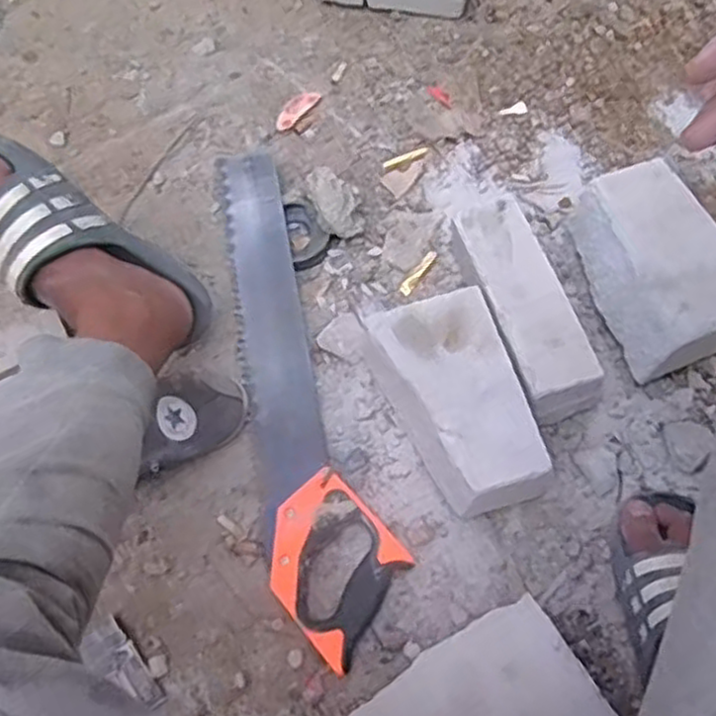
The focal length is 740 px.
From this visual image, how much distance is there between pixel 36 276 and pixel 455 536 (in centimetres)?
44.0

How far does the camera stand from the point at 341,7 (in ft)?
3.341

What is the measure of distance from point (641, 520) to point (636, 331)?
18.3 cm

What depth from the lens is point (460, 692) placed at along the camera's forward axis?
0.560m

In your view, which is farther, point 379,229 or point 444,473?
point 379,229

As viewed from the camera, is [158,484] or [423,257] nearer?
[158,484]

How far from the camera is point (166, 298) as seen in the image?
0.676 m

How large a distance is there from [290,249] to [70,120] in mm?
377

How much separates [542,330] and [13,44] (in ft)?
2.767

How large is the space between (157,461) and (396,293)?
0.306 m

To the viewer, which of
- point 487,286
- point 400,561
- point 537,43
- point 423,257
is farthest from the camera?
point 537,43

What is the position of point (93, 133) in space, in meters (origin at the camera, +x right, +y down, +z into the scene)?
(-0.337, -0.287, 0.946)

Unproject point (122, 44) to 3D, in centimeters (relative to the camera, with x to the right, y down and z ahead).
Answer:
(-32.4, -43.3, 101.6)

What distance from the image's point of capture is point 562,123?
89.4cm

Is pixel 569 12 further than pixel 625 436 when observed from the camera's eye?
Yes

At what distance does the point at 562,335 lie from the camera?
2.248 ft

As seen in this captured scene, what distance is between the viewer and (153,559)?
70.1 centimetres

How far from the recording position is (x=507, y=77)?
36.72 inches

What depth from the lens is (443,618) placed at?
656mm

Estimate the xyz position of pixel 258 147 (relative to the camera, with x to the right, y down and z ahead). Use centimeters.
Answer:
(-12.5, -26.5, 92.8)

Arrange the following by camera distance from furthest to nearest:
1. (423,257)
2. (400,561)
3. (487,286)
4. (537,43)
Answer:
(537,43), (423,257), (487,286), (400,561)

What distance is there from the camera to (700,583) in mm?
363

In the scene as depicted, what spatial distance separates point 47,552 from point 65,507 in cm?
3.9
